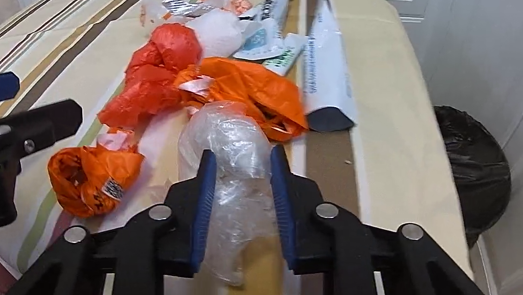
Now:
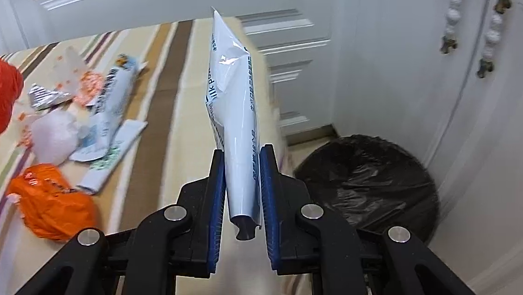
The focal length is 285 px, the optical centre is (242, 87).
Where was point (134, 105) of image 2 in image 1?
[290, 24]
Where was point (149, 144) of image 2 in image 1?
hidden
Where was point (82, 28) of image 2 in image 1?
out of view
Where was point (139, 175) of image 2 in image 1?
hidden
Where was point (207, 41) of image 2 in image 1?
out of view
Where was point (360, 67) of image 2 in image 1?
[450, 47]
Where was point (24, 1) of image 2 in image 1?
out of view
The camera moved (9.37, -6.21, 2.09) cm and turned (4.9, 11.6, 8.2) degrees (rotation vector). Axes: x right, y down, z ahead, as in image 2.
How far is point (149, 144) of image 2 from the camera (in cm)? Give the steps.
Same point in image 1: hidden, so can't triangulate
Depth ≈ 23.1 cm
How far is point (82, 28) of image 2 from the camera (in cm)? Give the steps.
Same point in image 1: out of view, so can't triangulate
Depth ≈ 56.7 cm
